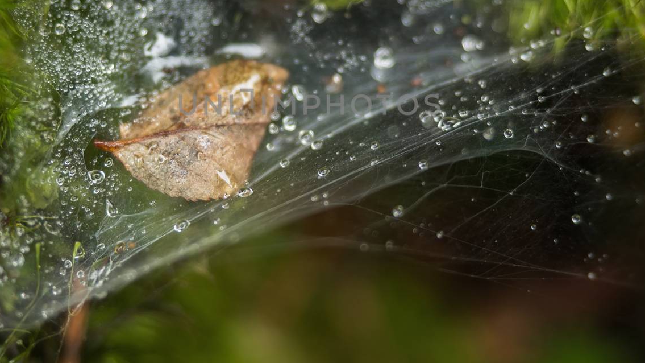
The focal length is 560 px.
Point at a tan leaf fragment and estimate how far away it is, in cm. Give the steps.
Location: (202, 131)
Opposite edges: (134, 176), (287, 71)
Size in pixels = √((287 - 134)² + (176 - 71)²) = 186 px
Real size ≈ 2.5 cm
Depth = focal length · real size / size in pixels = 560 · 2.5 / 186 = 7.5 cm
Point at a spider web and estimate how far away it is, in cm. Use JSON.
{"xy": [346, 167], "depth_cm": 8.0}
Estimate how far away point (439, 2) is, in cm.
8.8
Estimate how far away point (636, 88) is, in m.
0.08
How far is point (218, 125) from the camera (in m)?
0.08
